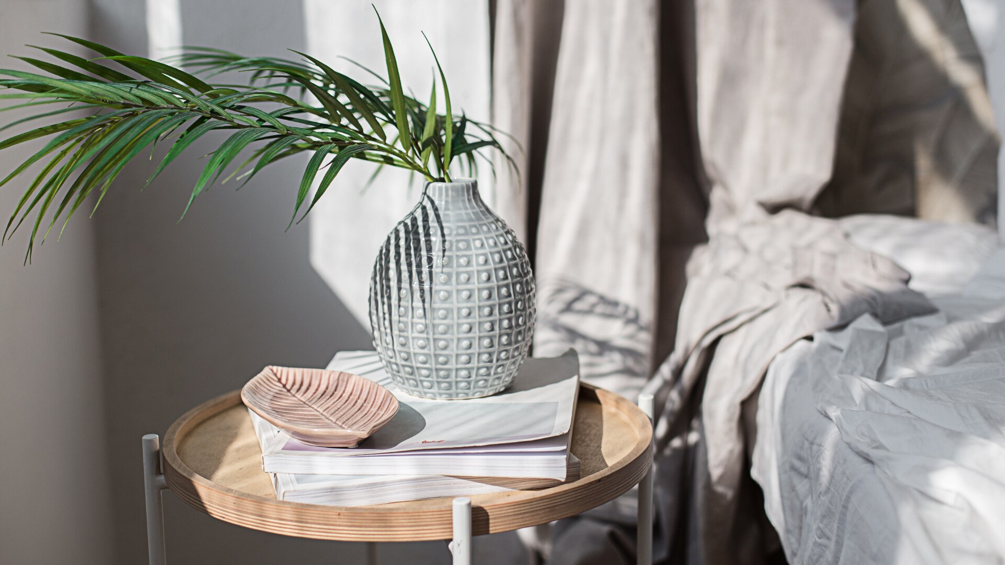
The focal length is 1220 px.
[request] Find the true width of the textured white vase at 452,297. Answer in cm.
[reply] Best guess: 15.1 cm.
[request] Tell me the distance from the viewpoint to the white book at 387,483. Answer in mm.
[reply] Maybe 1014 mm.
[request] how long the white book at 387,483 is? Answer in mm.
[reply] About 251 mm.
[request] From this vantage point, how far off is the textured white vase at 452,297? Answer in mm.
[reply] 1111 mm.
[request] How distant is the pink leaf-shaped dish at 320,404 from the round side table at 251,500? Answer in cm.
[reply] Approximately 12.9 cm.
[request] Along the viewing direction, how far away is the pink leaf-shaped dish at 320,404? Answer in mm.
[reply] About 1108 mm.
